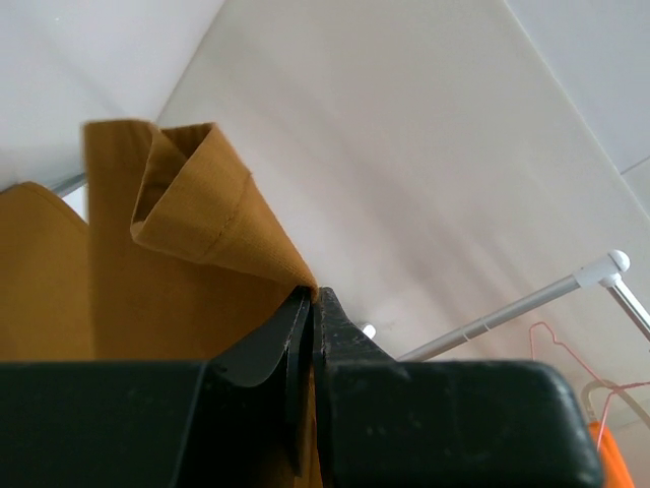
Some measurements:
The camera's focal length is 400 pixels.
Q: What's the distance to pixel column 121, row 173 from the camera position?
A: Approximately 154 millimeters
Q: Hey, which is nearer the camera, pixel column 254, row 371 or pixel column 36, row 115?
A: Pixel column 254, row 371
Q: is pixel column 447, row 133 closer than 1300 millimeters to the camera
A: Yes
